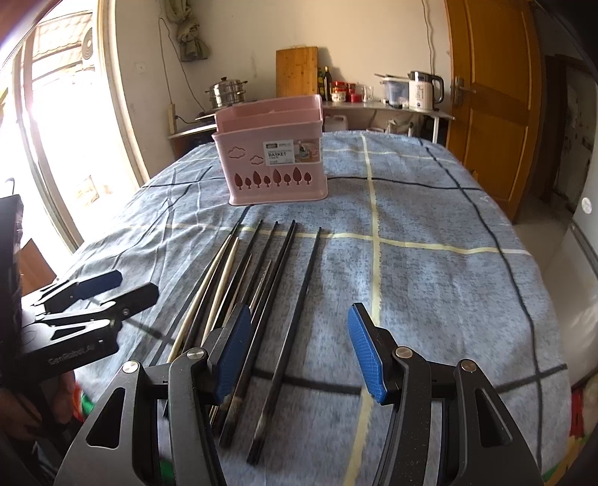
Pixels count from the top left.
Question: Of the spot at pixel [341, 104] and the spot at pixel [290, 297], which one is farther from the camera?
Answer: the spot at pixel [341, 104]

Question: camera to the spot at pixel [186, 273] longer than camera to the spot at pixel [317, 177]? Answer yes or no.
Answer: no

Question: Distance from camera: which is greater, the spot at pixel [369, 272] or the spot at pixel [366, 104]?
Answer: the spot at pixel [366, 104]

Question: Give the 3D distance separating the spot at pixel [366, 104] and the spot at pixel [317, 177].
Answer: 1.244 m

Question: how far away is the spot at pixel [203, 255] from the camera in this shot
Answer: 0.250 m

